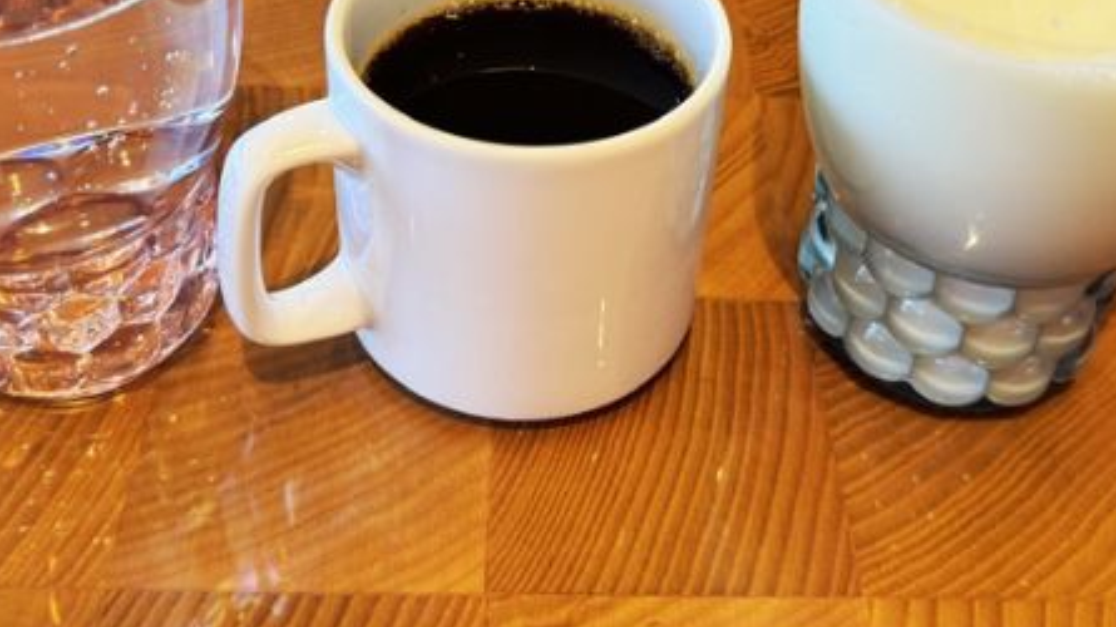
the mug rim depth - 35.4 centimetres.
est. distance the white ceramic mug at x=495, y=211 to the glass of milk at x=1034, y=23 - 9.6 centimetres.
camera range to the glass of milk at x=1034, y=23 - 35.4 centimetres.
